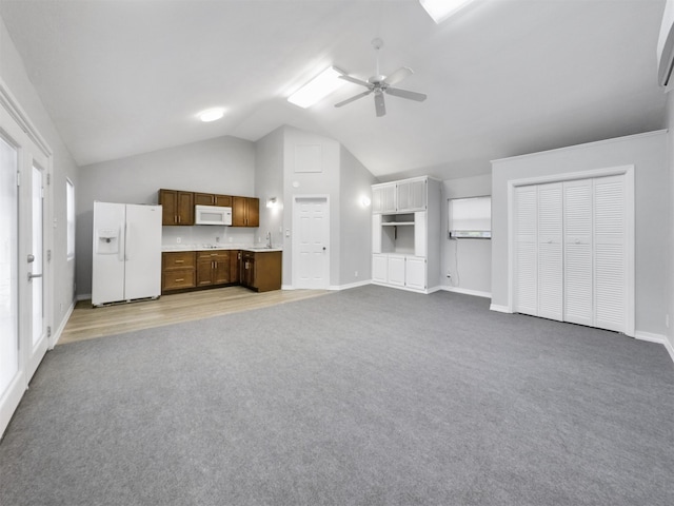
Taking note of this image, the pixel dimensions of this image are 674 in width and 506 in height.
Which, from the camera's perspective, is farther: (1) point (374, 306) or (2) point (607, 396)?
(1) point (374, 306)

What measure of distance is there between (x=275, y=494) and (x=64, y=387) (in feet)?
6.80

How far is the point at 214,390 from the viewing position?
7.13 feet

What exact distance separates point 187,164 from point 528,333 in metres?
7.10

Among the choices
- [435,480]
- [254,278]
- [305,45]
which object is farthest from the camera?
[254,278]

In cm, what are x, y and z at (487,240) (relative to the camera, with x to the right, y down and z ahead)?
(298, -24, 555)

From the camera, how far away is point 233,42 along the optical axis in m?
2.73

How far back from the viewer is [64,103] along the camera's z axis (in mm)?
2684

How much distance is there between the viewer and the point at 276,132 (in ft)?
21.5

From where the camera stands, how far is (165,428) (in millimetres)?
1740

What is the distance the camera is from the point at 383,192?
261 inches

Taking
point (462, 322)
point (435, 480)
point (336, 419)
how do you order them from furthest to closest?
point (462, 322) → point (336, 419) → point (435, 480)

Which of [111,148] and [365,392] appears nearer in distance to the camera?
[365,392]

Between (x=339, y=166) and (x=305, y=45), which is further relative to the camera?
(x=339, y=166)

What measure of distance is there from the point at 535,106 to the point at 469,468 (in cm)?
438

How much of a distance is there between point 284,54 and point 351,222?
12.0 ft

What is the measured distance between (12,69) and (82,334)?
2.80 meters

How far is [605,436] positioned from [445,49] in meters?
3.97

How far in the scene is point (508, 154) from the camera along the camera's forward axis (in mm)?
4781

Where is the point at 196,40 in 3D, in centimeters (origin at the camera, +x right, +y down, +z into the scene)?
(-124, -187, 247)

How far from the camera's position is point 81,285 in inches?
200

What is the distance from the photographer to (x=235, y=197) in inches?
263

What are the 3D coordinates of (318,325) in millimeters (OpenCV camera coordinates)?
(-250, 978, 3791)
